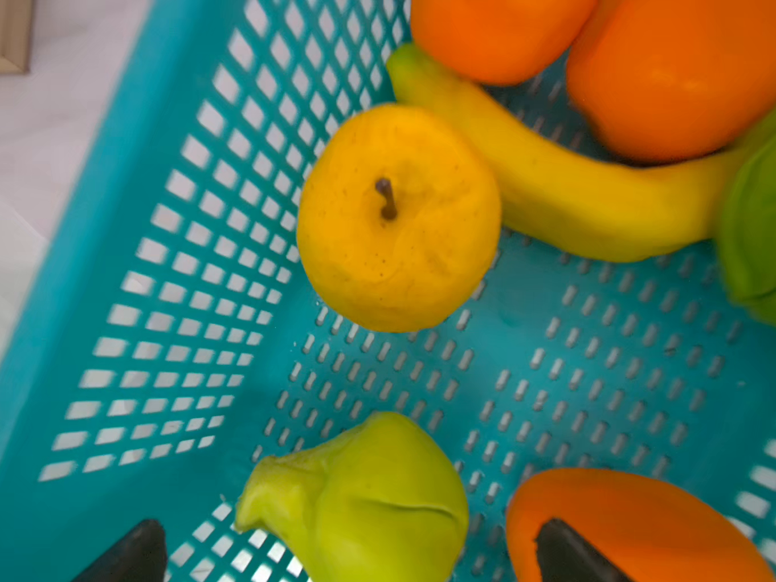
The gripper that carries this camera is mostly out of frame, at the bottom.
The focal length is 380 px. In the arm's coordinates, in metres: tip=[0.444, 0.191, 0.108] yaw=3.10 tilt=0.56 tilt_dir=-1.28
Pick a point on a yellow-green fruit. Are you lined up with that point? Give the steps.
Yellow-green fruit: pixel (613, 212)
Going straight down, the gripper lands at: (357, 503)
Error right in the picture ~ 0.092 m
Error up in the picture ~ 0.093 m
Picture right, in the arm's axes = (cos(yaw), sin(yaw)) = (cos(3.10), sin(3.10)) = (-0.999, 0.042)
Picture up, in the arm's axes = (-sin(yaw), cos(yaw)) = (-0.042, -0.999)
Move = error right * picture right + error up * picture up = 0.092 * (-0.999, 0.042) + 0.093 * (-0.042, -0.999) = (-0.096, -0.089) m
Target = tip + move = (0.444, 0.191) + (-0.096, -0.089) = (0.348, 0.102) m
Distance to move = sqrt((-0.096)**2 + (-0.089)**2) = 0.131 m
Lined up (within 0.02 m)? 0.131 >= 0.02, so no
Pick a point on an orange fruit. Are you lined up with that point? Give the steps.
Orange fruit: pixel (658, 533)
Going straight down, the gripper lands at: (357, 503)
Error right in the picture ~ 0.089 m
Error up in the picture ~ -0.007 m
Picture right, in the arm's axes = (cos(yaw), sin(yaw)) = (cos(3.10), sin(3.10)) = (-0.999, 0.042)
Picture up, in the arm's axes = (-sin(yaw), cos(yaw)) = (-0.042, -0.999)
Move = error right * picture right + error up * picture up = 0.089 * (-0.999, 0.042) + (-0.007) * (-0.042, -0.999) = (-0.089, 0.011) m
Target = tip + move = (0.444, 0.191) + (-0.089, 0.011) = (0.355, 0.202) m
Distance to move = sqrt((-0.089)**2 + 0.011**2) = 0.090 m
Lined up (within 0.02 m)? 0.090 >= 0.02, so no
